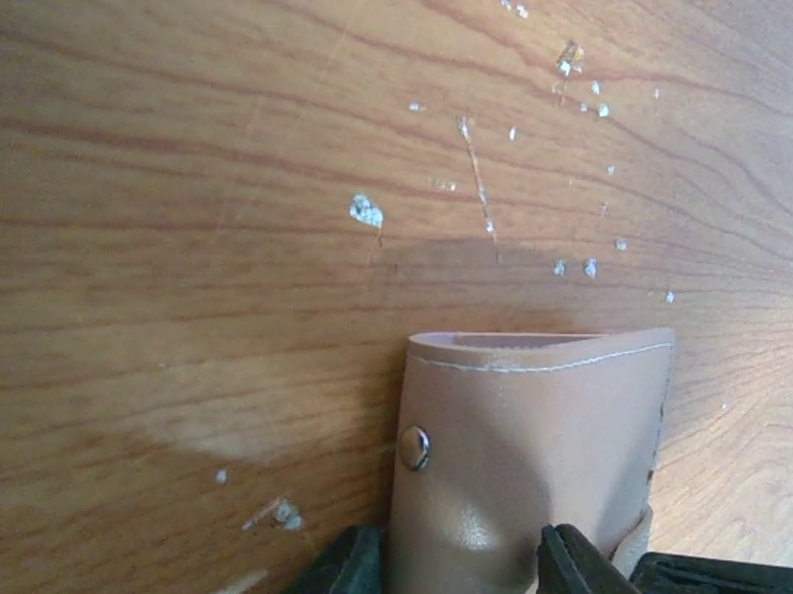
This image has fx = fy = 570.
Q1. Calculate the tool-frame translation, excluding approach, that aligns the gripper with the leather cover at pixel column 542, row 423.
A1. To point right at the leather cover, I need to shift 1.3 cm to the right and 2.4 cm up.

